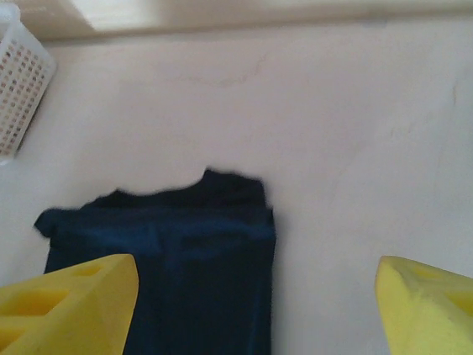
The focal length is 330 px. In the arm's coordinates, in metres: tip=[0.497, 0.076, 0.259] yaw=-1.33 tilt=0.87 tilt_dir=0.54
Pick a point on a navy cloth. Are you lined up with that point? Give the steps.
Navy cloth: at (200, 241)
Where the gripper would land if it went straight down: (342, 274)
Error right in the picture ≈ -0.150 m
Error up in the picture ≈ 0.035 m
Picture right, in the arm's axes = (cos(yaw), sin(yaw)) = (cos(-1.33), sin(-1.33)) = (0.238, -0.971)
Picture up, in the arm's axes = (-sin(yaw), cos(yaw)) = (0.971, 0.238)
Move = error right · picture right + error up · picture up = -0.150 · (0.238, -0.971) + 0.035 · (0.971, 0.238) = (-0.002, 0.154) m
New position = tip + move = (0.497, 0.076) + (-0.002, 0.154) = (0.495, 0.230) m
Length of the move = √((-0.002)² + 0.154²) = 0.154 m
Lined up (within 0.02 m)? 0.154 ≥ 0.02, so no
